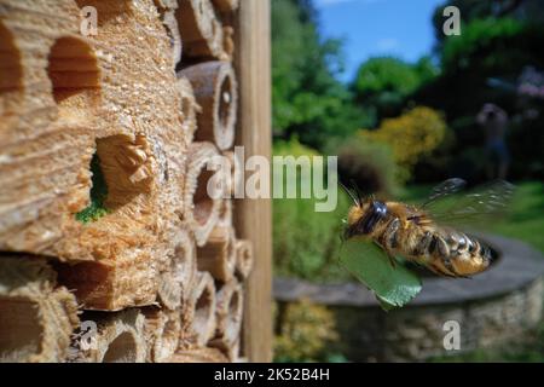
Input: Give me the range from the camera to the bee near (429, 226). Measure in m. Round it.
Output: 0.09 meters
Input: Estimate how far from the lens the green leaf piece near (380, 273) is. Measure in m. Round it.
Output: 0.09 meters
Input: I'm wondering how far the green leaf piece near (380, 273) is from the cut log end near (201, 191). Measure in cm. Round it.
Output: 3 centimeters
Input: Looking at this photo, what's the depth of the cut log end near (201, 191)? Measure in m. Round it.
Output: 0.11 meters
